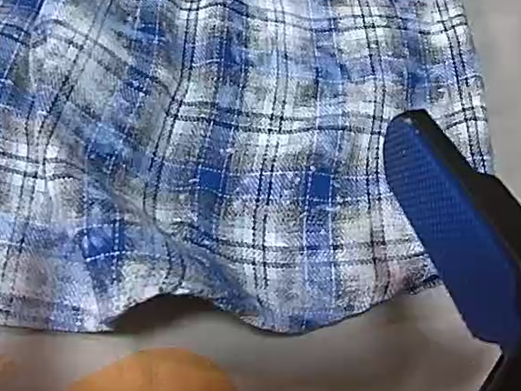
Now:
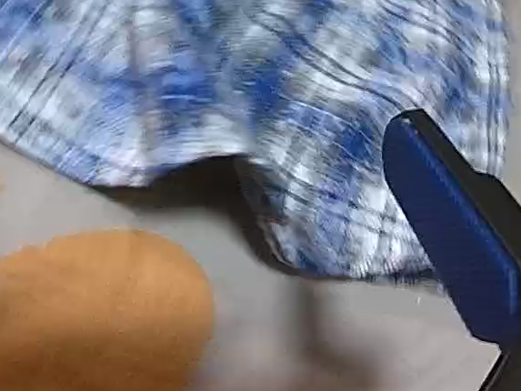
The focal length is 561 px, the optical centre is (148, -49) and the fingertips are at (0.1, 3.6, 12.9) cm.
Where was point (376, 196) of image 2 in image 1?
[357, 228]
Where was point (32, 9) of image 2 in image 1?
out of view
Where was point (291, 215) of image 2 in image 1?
[273, 288]
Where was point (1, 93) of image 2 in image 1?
out of view
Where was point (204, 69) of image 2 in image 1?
[112, 220]
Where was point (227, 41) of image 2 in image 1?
[158, 150]
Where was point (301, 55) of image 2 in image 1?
[237, 126]
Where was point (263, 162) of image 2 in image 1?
[189, 287]
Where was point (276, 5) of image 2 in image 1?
[192, 92]
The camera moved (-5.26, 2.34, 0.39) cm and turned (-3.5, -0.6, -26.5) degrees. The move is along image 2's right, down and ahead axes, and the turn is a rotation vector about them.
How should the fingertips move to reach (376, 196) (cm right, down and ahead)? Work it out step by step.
In image 1: (357, 228)
Lens distortion: too large to triangulate
Depth ≈ 17.0 cm
Right of the camera ≈ 7.9 cm
Down from the camera ≈ 8.5 cm
Offset = (right, down, depth) − fingertips = (7.9, 8.5, 17.0) − (0.1, 3.6, 12.9) = (7.8, 4.9, 4.1) cm
Is that point where the fingertips would close? no
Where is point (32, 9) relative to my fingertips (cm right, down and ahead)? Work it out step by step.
In image 1: out of view, so can't triangulate
Depth ≈ 17.2 cm
Right of the camera = (x − centre x) × depth / focal length = (32 − 148) × 17.2 / 561 = -3.6 cm
Down from the camera = (y − centre y) × depth / focal length = (9 − (-49)) × 17.2 / 561 = 1.8 cm
Offset = (right, down, depth) − fingertips = (-3.6, 1.8, 17.2) − (0.1, 3.6, 12.9) = (-3.7, -1.8, 4.3) cm
Is that point where the fingertips would close? no
